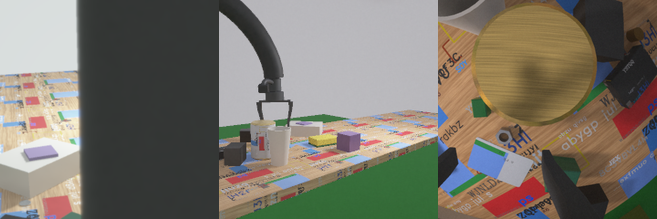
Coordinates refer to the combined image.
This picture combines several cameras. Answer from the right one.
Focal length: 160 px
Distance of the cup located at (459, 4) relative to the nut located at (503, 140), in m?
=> Approx. 0.171 meters
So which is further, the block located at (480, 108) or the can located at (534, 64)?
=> The block
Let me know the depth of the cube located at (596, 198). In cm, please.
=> Approx. 20.5 centimeters
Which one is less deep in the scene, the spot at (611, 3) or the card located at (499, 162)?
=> The spot at (611, 3)
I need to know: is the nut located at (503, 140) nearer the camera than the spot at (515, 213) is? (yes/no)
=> Yes
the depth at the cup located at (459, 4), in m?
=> Approx. 0.125 meters
